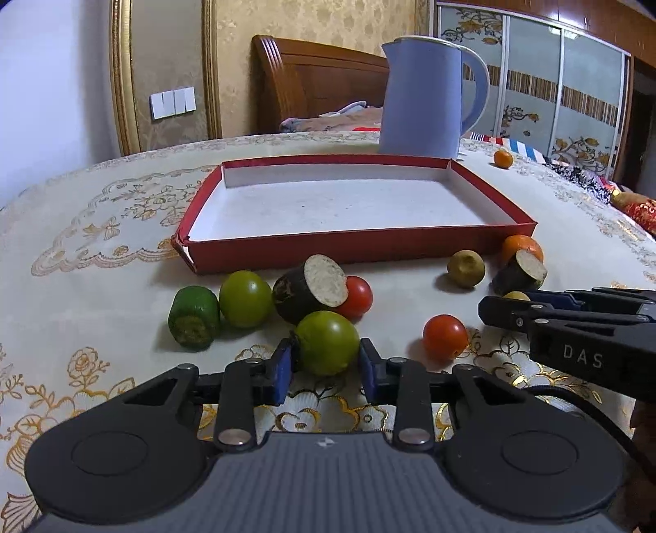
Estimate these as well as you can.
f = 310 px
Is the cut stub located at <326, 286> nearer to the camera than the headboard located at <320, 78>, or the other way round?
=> In this photo, of the headboard located at <320, 78> and the cut stub located at <326, 286>, the one closer to the camera is the cut stub.
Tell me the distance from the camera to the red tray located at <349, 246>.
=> The camera sees the red tray located at <349, 246> at a depth of 22.7 cm.
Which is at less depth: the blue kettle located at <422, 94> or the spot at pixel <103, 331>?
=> Looking at the blue kettle located at <422, 94> and the spot at pixel <103, 331>, the camera sits closer to the spot at pixel <103, 331>.
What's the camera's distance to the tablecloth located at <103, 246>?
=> The camera sees the tablecloth located at <103, 246> at a depth of 26.1 cm.
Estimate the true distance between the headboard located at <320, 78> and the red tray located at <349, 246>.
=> The red tray located at <349, 246> lies at a distance from the headboard located at <320, 78> of about 144.6 cm.
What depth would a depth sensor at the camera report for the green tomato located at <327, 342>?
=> The estimated depth of the green tomato located at <327, 342> from the camera is 13.8 cm.
